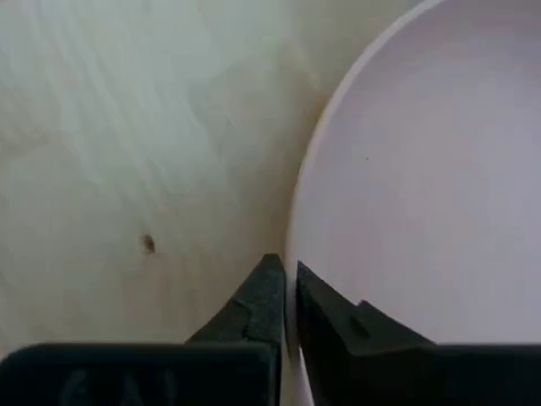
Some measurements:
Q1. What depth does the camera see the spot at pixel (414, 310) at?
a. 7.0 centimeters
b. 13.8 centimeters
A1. b

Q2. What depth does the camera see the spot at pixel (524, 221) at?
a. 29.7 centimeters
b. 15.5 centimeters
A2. b

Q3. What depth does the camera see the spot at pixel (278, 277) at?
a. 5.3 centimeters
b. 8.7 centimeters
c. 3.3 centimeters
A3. b

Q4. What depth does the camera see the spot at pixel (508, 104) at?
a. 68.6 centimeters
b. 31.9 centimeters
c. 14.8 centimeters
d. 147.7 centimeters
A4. c

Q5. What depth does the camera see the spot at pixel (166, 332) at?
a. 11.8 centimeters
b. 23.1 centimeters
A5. a

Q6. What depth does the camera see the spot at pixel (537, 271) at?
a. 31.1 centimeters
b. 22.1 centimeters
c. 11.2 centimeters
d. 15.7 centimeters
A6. d

